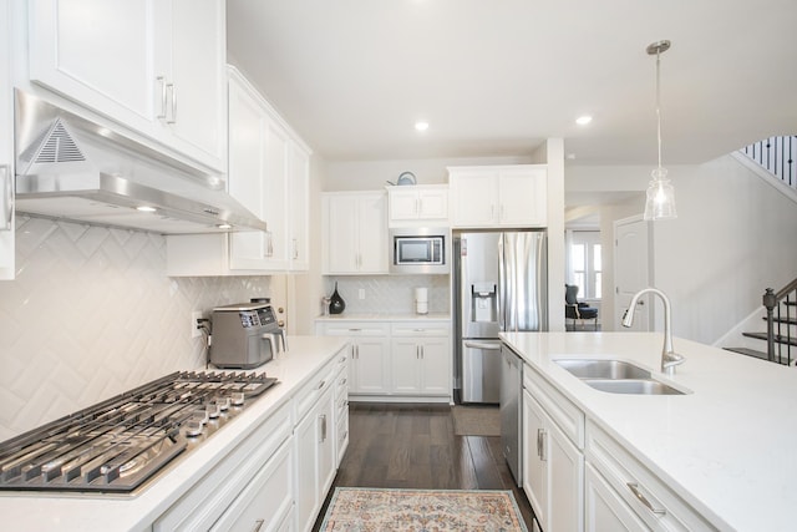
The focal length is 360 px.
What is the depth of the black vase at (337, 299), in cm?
410.0
